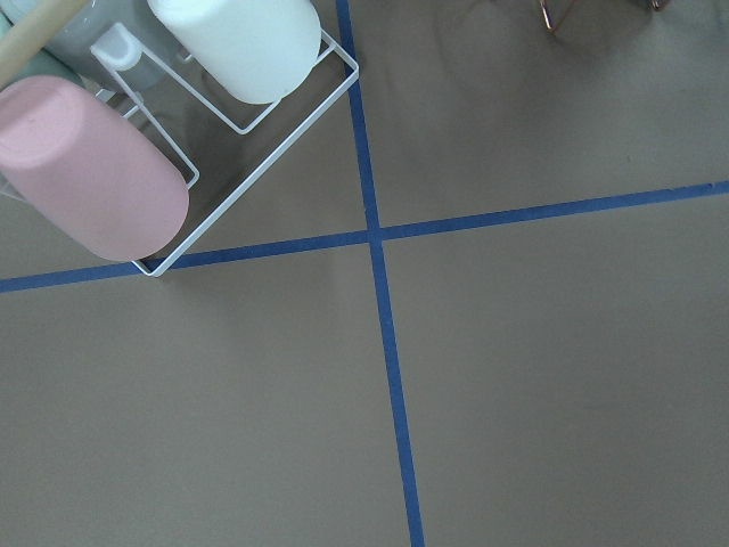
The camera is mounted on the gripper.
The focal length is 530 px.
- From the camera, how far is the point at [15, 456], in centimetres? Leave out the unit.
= 39.6
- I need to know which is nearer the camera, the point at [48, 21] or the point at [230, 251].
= point at [48, 21]
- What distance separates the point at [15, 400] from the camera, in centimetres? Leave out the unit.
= 39.9
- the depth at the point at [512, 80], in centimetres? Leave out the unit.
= 41.5
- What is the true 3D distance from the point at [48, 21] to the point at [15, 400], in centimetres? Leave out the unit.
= 28.8
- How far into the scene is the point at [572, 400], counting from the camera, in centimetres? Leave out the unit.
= 39.7
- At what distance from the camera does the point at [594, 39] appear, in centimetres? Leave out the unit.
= 41.7
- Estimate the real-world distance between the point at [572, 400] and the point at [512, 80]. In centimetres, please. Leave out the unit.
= 25.1
